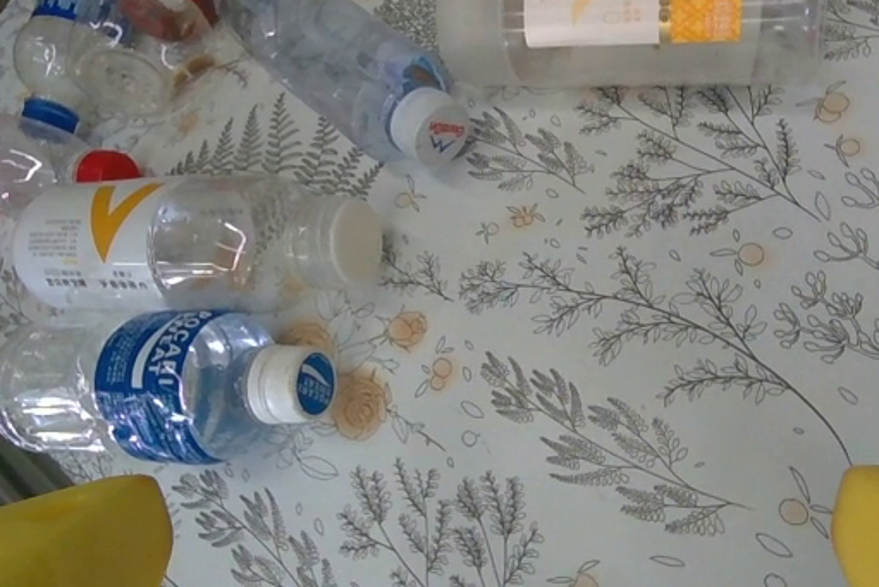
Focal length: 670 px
Q1. If the gripper always grabs whichever remaining object is closest to the camera, would it grab the blue-labelled bottle at (184, 388) later than the red cap at (104, 164)?
a. yes
b. no
A1. b.

Q2. In 'the blue-labelled bottle at (184, 388) is ___ the camera than the red cap at (104, 164)', which phrase, closer to or farther from, would make the sentence right?
a. farther from
b. closer to
A2. b.

Q3. If someone wants the gripper to touch the red cap at (104, 164), which way, left or right, should they move it in the camera's view?
a. right
b. left
A3. b.

Q4. If fog creeps into the image from the bottom edge, which of the blue-labelled bottle at (184, 388) or the red cap at (104, 164) is swallowed first?
a. the blue-labelled bottle
b. the red cap
A4. a.

Q5. On a centred gripper, which side is a bumper pad against the red cap at (104, 164) least needed, right or left?
a. right
b. left
A5. a.

